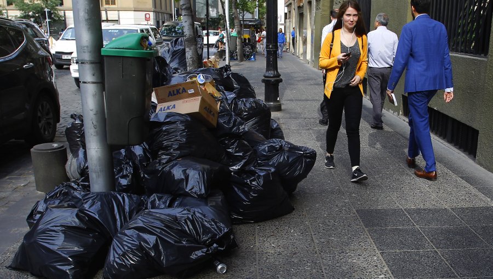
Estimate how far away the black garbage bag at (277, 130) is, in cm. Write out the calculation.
Endpoints: (273, 118), (273, 138)
Actual size ~ 26.5 cm
Size in the image = 138 - 118 = 20 px
Focal length ~ 480 px
Distance from the camera = focal length * actual size / size in the image = 480 * 26.5 / 20 = 636.0 cm
